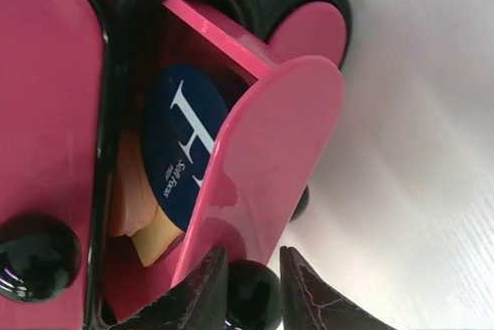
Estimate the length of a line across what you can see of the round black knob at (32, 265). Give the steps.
Real span ≈ 3.0 cm
Edges: (32, 217), (32, 301)
Span in the image = 301 - 217 = 84 px
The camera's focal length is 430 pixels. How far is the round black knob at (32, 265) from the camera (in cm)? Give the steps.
Distance from the camera = focal length × real span / span in the image = 430 × 3.0 / 84 = 15.4 cm
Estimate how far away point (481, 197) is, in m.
0.18
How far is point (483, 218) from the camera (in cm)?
18.3
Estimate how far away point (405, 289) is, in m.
0.22
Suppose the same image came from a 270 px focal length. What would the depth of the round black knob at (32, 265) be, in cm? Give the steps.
Distance from the camera = focal length × real span / span in the image = 270 × 3.0 / 84 = 9.6 cm
